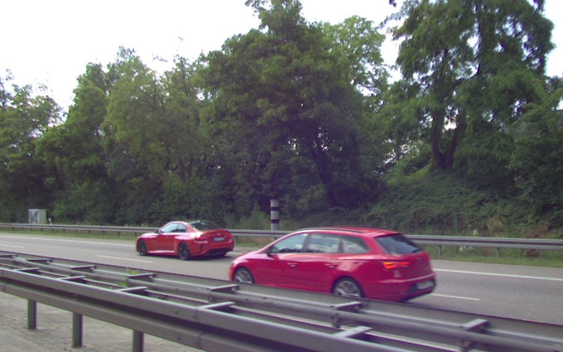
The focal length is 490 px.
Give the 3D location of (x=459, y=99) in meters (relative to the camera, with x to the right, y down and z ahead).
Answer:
(7.66, -3.19, 21.21)

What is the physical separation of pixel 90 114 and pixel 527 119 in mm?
31285

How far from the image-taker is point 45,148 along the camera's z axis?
38.1 m

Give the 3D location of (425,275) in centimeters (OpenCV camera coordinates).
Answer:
(217, 145, 726)

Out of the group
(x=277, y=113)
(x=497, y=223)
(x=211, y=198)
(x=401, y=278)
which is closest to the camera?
(x=401, y=278)

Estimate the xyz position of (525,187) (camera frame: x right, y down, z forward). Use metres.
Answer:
(9.35, 0.45, 18.58)

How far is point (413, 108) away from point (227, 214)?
1220cm

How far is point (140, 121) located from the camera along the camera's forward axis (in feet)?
94.2

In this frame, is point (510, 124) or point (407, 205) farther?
point (407, 205)

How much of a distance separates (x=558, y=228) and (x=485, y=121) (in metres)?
5.74

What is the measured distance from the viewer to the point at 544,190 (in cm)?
1821

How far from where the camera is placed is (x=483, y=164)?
67.2ft

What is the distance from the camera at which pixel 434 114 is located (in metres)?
23.4

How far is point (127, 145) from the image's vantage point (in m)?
31.5

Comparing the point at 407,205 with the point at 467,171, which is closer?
the point at 407,205

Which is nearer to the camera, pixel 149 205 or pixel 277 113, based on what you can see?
pixel 277 113

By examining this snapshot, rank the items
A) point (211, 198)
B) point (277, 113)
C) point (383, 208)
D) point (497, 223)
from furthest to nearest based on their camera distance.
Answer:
point (211, 198) > point (383, 208) > point (277, 113) > point (497, 223)

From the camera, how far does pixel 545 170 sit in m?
17.5

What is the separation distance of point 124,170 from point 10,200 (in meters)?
25.5

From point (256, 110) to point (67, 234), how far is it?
2345 cm

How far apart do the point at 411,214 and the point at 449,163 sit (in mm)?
5759

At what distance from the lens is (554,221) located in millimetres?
17638

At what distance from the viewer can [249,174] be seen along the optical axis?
1463 inches
